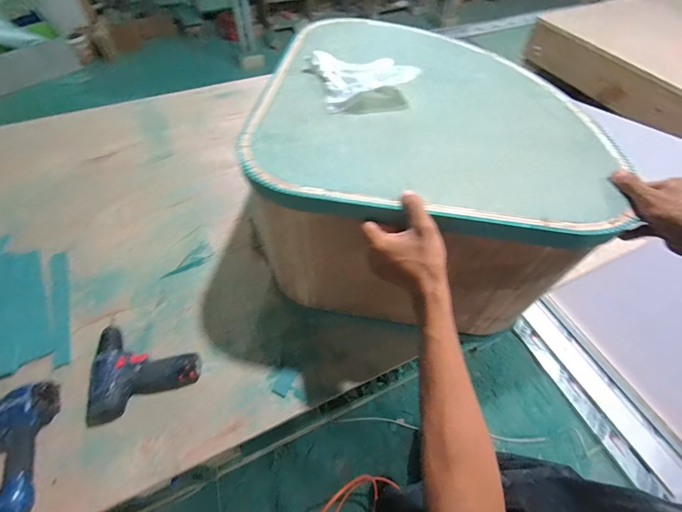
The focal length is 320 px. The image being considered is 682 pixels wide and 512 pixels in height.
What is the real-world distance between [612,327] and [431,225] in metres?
1.494

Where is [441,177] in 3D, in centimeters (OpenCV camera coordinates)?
(14.1, -11.1, 45.5)

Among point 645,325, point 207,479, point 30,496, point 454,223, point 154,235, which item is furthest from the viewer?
point 645,325

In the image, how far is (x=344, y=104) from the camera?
0.523 metres

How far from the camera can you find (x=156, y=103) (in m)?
1.112

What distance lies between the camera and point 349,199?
0.417 meters

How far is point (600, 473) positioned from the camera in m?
1.203

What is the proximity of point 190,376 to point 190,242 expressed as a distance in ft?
1.141

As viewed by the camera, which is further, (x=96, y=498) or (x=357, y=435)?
(x=357, y=435)

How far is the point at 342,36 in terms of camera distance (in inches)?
27.02

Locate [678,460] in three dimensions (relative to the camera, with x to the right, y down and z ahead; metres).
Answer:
(1.283, 0.775, 1.231)

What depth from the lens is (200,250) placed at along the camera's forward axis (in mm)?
809

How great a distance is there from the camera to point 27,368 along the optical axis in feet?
2.056

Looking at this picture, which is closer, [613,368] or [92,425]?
[92,425]

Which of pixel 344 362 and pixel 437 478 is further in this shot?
pixel 344 362

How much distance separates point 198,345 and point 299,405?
244mm

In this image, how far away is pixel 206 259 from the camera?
0.800 metres

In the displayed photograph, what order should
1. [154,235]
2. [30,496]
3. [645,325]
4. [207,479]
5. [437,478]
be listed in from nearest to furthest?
[437,478], [30,496], [154,235], [207,479], [645,325]

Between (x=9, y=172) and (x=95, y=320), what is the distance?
615 millimetres

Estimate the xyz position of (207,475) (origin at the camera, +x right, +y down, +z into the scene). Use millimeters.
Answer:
(-436, 714, 1054)

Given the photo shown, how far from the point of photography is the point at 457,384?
35.5cm

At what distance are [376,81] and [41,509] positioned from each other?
0.870 m

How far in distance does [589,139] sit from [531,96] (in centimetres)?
13.7
